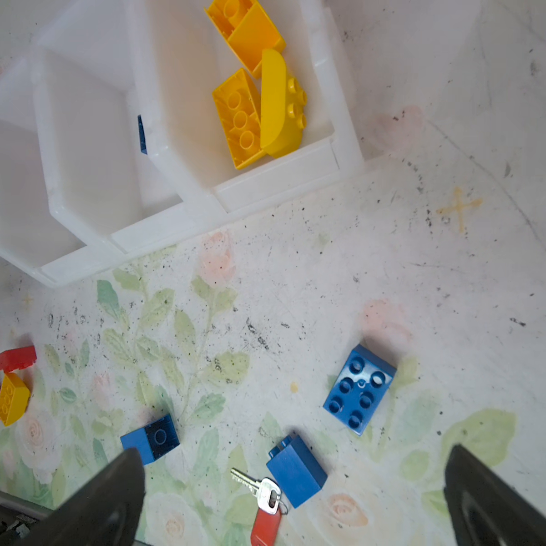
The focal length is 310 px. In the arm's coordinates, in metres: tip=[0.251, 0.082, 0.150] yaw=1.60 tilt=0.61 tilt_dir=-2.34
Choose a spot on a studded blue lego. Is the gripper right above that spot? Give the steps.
Studded blue lego: pixel (364, 380)
Going straight down, the gripper lands at: (379, 356)
Offset right in the picture ≈ -0.007 m
Offset up in the picture ≈ -0.015 m
Picture right, in the arm's axes = (cos(yaw), sin(yaw)) = (cos(1.60), sin(1.60)) = (-0.029, 1.000)
Picture up, in the arm's axes = (-sin(yaw), cos(yaw)) = (-1.000, -0.029)
Move = offset right * picture right + offset up * picture up = -0.007 * (-0.029, 1.000) + (-0.015) * (-1.000, -0.029) = (0.015, -0.007) m
Target = tip + move = (0.251, 0.082) + (0.015, -0.007) = (0.266, 0.075) m
Length of the move = sqrt(0.015^2 + (-0.007)^2) = 0.017 m
Lined up (within 0.02 m)? 0.017 < 0.02, so yes
